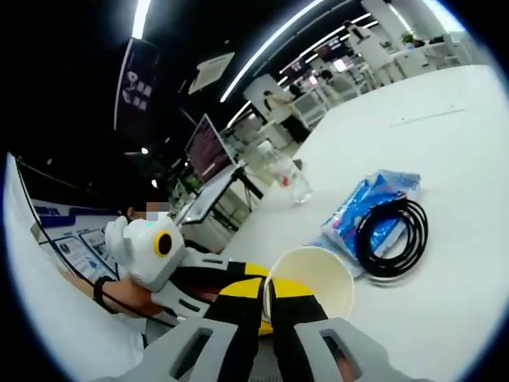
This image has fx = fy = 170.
If your eyes travel down the frame, which of the bottle near (x=280, y=165) or the paper cup is the final one they meet?
the paper cup
If a function returns true when its first argument is farther from the camera, does `check(the bottle near (x=280, y=165), the paper cup)` return true?
yes
